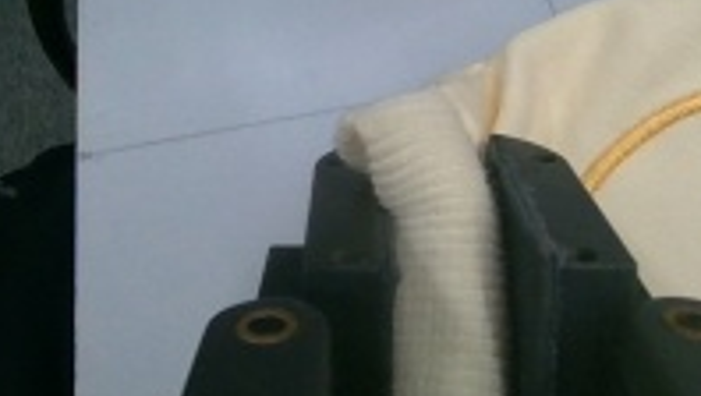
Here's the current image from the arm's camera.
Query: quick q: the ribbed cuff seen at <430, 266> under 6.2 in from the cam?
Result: yep
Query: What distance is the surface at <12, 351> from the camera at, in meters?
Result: From the viewpoint of this photo, the surface at <12, 351> is 0.232 m away.
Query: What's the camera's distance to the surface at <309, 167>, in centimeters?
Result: The distance between the lens and the surface at <309, 167> is 15.9 cm.
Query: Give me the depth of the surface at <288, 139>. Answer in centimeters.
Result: Measured from the camera, the surface at <288, 139> is 16.2 cm away.
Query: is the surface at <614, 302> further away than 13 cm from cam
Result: nope
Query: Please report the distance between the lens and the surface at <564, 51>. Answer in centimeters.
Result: Seen from the camera, the surface at <564, 51> lies at a depth of 14.5 cm.
